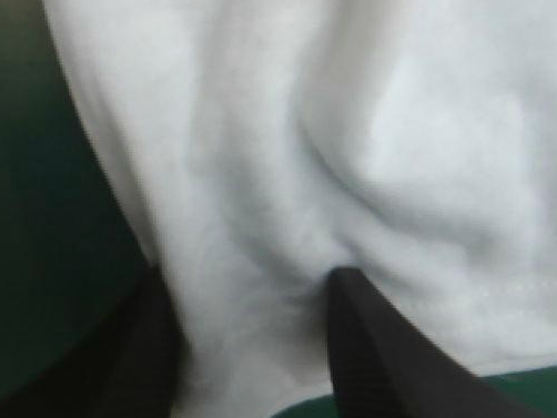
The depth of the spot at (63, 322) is 11.7 centimeters.
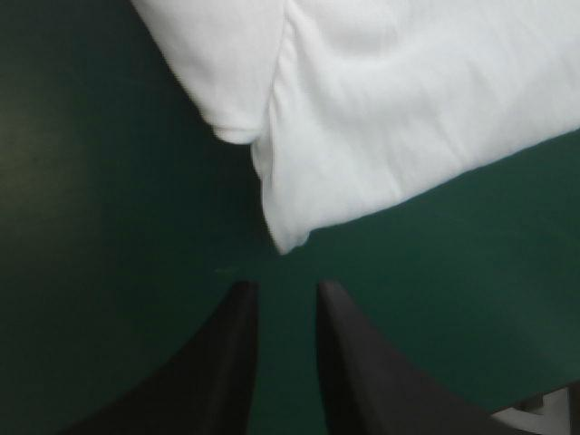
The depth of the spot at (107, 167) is 15.8 centimeters.
